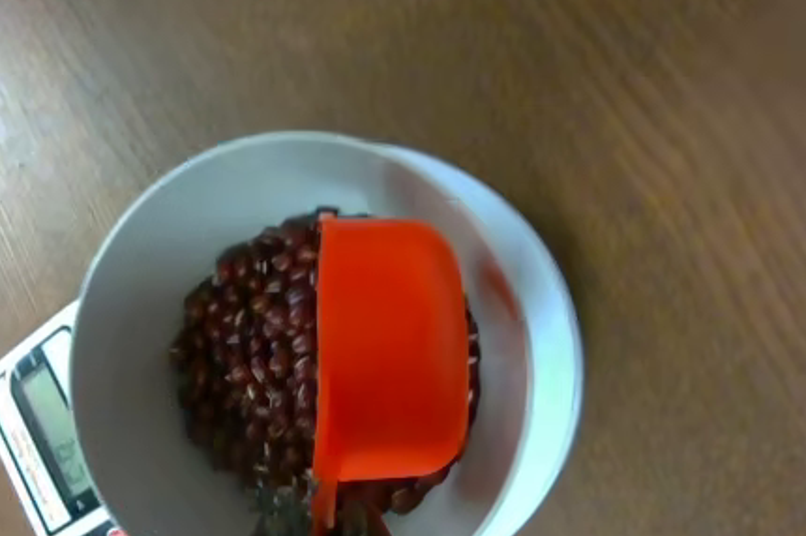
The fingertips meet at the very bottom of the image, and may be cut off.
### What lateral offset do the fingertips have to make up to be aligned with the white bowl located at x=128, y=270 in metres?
Left: 0.059 meters

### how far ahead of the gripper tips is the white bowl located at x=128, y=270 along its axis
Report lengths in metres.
About 0.089 meters

